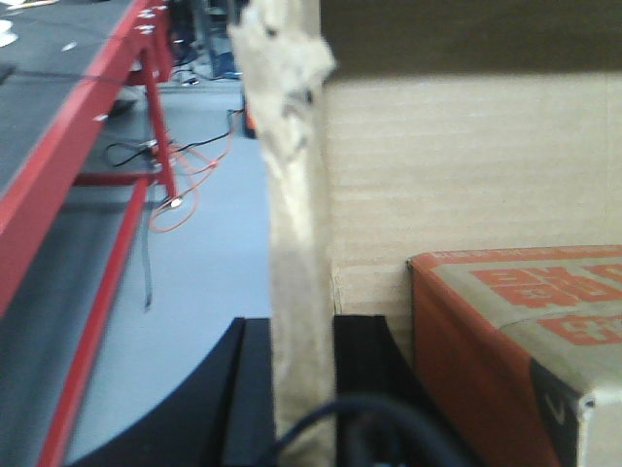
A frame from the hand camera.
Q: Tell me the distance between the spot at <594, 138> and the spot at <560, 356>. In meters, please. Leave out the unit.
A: 0.156
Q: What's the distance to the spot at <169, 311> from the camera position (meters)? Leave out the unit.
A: 1.199
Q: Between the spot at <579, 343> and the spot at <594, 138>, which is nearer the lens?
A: spot at <579, 343>
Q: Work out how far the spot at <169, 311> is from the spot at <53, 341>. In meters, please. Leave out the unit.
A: 0.264
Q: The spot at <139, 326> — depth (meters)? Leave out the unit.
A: 1.169
